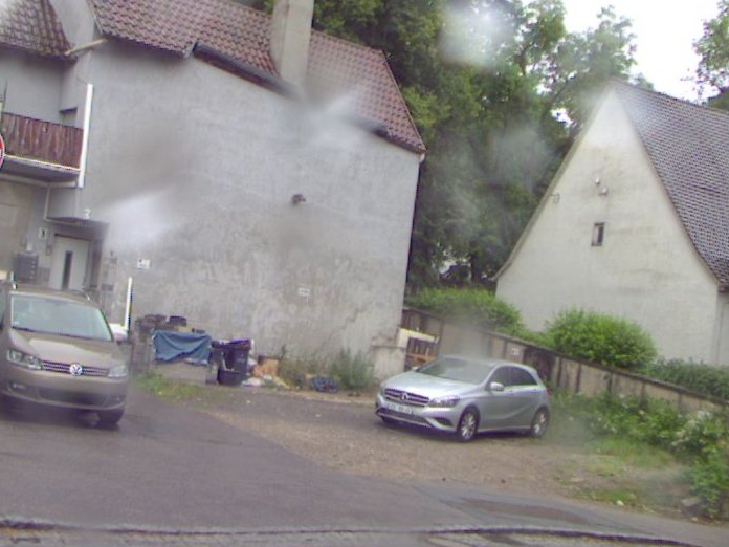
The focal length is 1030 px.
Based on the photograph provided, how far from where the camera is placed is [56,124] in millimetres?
23649

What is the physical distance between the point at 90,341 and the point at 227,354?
1083 cm

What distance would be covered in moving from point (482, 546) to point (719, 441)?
9.74 meters

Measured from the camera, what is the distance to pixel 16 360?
13.0 metres

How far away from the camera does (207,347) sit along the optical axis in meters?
21.7

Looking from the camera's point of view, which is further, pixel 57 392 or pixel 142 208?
pixel 142 208

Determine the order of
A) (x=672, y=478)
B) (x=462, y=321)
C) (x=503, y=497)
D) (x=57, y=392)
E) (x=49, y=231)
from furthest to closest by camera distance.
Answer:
(x=462, y=321) > (x=49, y=231) > (x=672, y=478) > (x=503, y=497) > (x=57, y=392)

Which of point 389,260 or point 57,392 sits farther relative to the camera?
point 389,260

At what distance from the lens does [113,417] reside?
13803 millimetres

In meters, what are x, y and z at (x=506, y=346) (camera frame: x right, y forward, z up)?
(3.40, 26.29, -1.77)

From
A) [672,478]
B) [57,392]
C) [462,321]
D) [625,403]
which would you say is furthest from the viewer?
[462,321]

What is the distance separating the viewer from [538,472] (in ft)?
55.6

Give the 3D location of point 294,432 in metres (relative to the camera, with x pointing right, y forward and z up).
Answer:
(-1.14, 16.46, -2.45)

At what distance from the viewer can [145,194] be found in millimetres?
23675

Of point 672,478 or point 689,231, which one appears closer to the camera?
point 672,478

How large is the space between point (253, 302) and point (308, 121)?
4594 millimetres

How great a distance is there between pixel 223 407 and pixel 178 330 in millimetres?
3645

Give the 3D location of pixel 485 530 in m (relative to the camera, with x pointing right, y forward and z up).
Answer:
(1.26, 11.28, -2.66)

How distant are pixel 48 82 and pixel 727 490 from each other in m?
16.3

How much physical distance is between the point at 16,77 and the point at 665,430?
51.2ft

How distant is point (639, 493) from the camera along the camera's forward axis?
16.7 meters

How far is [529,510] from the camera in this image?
44.4 feet

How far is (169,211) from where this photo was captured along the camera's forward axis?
2397 cm
